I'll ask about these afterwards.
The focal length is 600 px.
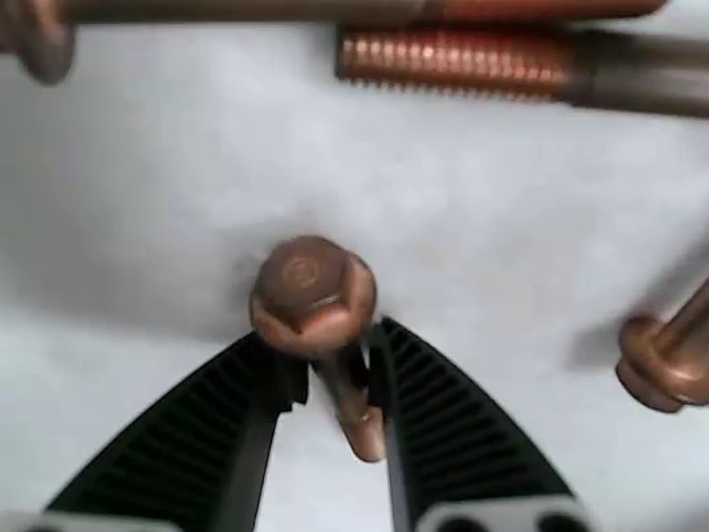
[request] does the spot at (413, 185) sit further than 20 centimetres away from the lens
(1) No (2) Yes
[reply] 1
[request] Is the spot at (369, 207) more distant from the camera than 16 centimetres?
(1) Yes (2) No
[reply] 2
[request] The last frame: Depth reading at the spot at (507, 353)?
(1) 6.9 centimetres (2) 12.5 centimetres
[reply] 2
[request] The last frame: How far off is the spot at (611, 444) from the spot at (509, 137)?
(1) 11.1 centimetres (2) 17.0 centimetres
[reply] 1
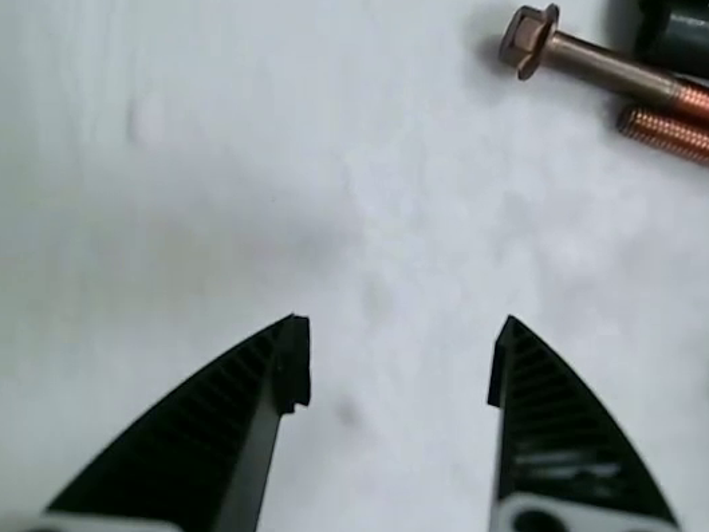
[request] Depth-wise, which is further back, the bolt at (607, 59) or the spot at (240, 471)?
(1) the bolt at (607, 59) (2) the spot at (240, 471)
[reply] 1
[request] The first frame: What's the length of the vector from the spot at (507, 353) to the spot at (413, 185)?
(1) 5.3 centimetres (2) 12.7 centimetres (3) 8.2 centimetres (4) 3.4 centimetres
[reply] 1
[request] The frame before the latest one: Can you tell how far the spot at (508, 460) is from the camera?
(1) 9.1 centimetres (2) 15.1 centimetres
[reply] 1
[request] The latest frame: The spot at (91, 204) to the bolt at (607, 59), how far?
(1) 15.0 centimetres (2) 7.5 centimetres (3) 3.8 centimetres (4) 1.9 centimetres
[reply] 1
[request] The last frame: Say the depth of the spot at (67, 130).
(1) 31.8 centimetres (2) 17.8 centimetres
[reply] 2
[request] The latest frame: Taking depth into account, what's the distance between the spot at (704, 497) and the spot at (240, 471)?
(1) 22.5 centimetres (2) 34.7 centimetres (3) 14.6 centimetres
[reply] 3
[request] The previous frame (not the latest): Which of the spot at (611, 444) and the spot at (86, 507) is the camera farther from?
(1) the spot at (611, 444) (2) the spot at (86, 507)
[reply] 1
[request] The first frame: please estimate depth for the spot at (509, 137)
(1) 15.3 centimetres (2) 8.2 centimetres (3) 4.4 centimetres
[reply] 2
